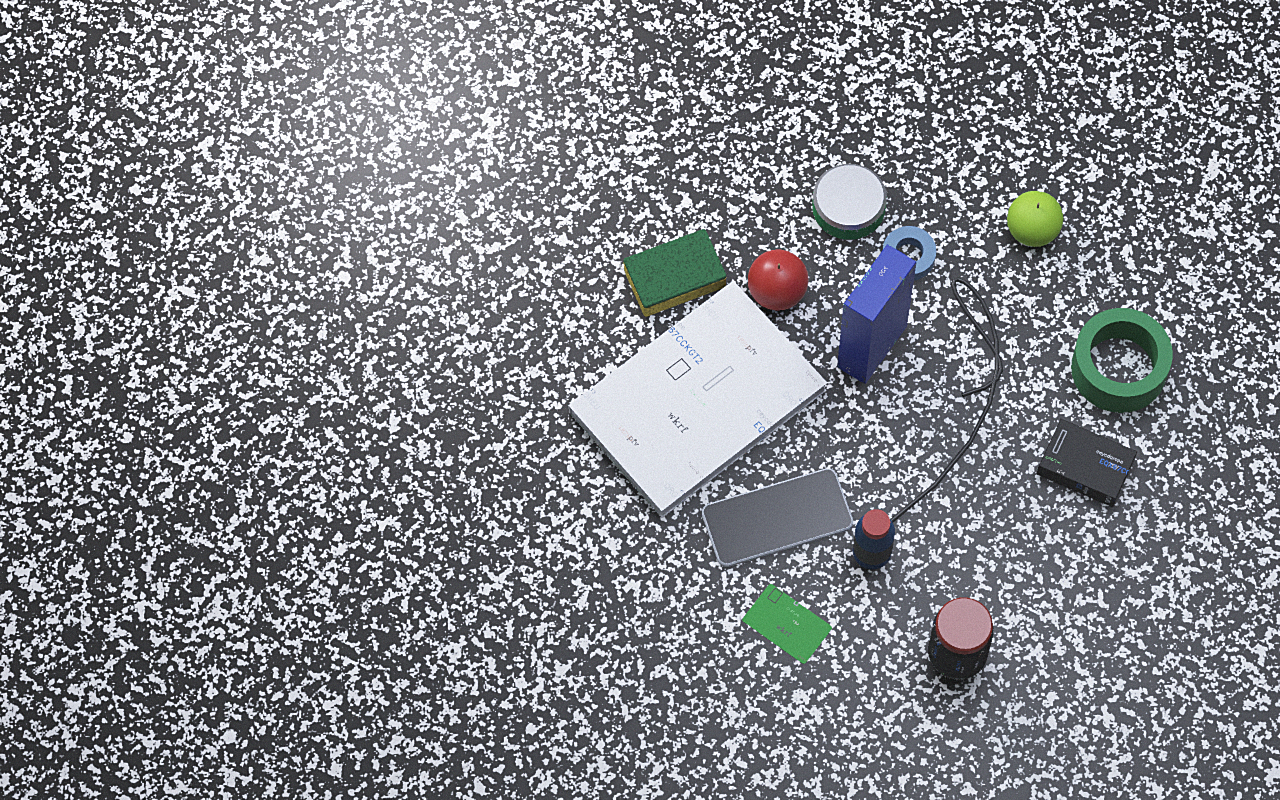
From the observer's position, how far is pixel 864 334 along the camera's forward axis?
3503 mm

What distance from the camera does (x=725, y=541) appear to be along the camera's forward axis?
354.3cm

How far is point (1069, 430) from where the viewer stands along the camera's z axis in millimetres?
3567

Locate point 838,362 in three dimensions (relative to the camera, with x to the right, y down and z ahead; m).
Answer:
(0.225, -0.042, 3.616)

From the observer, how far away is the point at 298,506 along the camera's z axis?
11.734 ft

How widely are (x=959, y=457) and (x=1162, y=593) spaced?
0.888ft

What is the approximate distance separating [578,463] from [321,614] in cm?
33.4

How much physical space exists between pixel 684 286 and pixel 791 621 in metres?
0.411

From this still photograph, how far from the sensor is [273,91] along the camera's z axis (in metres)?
3.780

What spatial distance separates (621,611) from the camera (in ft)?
11.556

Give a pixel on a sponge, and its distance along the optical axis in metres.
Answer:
[674,272], 3.646 metres

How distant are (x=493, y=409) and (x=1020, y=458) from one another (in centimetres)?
59.7

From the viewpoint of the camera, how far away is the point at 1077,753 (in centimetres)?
345.1

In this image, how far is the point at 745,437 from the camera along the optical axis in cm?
357.4

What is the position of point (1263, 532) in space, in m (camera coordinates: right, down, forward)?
(0.692, 0.147, 3.545)

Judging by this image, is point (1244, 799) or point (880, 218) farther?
point (880, 218)
